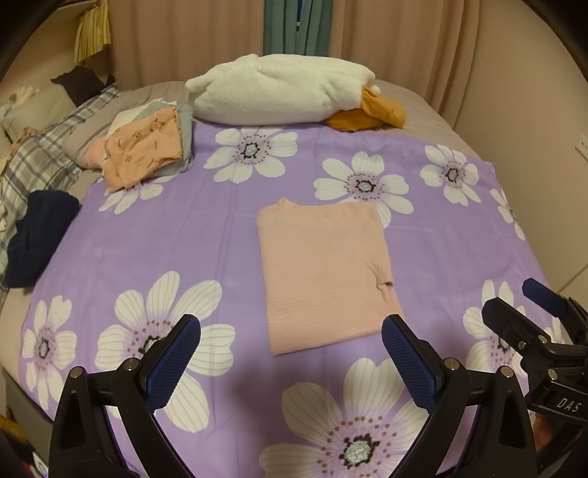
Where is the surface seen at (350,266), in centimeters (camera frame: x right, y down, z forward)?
(8.4, 2.0, 32.3)

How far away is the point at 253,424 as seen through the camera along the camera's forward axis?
0.21 m

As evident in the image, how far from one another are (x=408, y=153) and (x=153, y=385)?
0.67 metres

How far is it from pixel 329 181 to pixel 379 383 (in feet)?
1.37

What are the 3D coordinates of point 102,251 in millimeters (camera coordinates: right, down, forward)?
(-406, -3, 357)

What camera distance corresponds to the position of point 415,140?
20.68 inches

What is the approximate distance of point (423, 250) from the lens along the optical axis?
385 millimetres

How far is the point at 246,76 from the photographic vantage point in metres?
0.42

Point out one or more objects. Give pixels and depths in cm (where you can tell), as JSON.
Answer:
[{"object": "purple flowered sheet", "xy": [206, 235], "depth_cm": 38.9}, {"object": "white plush toy", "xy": [272, 90], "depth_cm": 44.0}, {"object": "beige cover", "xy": [415, 107], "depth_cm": 78.9}, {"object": "dark navy garment", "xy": [38, 235]}, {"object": "plaid blanket", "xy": [44, 154]}]

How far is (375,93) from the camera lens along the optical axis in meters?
0.45

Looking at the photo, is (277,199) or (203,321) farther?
(277,199)

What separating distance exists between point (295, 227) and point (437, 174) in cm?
48.9

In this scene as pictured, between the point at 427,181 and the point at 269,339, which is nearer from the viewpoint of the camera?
the point at 269,339

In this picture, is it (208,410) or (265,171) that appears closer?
(208,410)

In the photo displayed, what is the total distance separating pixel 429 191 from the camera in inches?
19.74

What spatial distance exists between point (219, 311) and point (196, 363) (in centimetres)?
8.3

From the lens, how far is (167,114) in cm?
45.3

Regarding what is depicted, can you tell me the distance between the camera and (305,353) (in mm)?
273
